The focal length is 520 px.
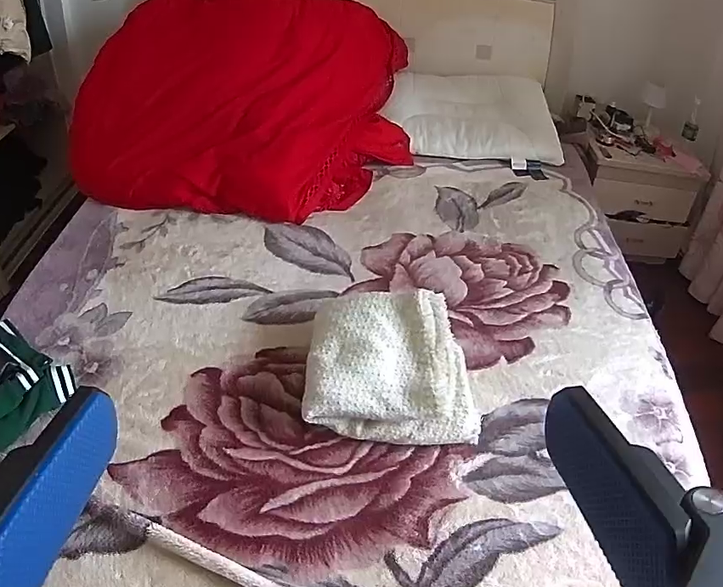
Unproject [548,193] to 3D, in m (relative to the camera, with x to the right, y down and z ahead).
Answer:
(0.510, -0.261, 1.332)

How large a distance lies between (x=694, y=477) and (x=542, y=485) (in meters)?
0.293

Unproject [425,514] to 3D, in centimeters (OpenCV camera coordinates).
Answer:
(9.5, 32.0, 70.4)

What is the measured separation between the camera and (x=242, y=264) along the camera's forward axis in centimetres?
107.4

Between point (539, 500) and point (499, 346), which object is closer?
point (539, 500)

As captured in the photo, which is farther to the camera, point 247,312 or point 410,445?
point 247,312

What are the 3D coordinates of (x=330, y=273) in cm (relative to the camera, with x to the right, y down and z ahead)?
(-6.4, -4.2, 107.3)

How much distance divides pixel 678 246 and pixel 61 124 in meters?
2.592

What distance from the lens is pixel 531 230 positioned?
1213 millimetres

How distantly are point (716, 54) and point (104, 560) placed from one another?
89.16 inches

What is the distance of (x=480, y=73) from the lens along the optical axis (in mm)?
1566

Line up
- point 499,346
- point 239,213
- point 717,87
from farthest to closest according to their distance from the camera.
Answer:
point 717,87, point 239,213, point 499,346

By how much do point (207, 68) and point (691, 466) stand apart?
1374mm

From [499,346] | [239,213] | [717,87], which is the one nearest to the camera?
[499,346]

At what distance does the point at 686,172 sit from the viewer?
59.47 inches

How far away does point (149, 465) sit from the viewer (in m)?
0.715

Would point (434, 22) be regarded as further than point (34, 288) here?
Yes

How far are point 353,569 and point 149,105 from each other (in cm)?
113.0

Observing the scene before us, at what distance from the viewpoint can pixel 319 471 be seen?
748 mm

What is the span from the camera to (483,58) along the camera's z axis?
5.017 feet

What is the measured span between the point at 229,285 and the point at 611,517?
3.239 ft

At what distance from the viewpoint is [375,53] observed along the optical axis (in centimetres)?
136.1

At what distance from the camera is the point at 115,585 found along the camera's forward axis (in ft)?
1.853
